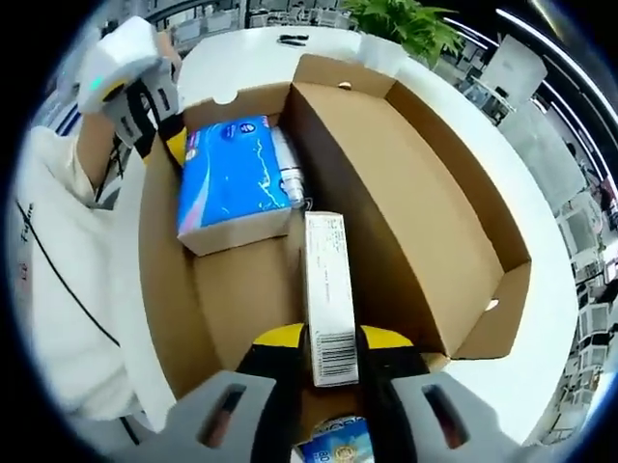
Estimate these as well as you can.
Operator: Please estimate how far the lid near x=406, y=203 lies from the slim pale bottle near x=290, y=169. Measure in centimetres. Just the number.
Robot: 12.2
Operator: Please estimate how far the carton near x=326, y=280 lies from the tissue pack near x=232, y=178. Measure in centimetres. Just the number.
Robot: 11.3
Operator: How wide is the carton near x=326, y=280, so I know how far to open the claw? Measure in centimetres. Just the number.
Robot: 3.0
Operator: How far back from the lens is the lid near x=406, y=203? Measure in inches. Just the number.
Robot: 5.3
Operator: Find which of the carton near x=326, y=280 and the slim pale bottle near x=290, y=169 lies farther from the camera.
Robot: slim pale bottle
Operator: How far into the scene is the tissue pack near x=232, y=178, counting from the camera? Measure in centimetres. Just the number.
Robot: 15.3
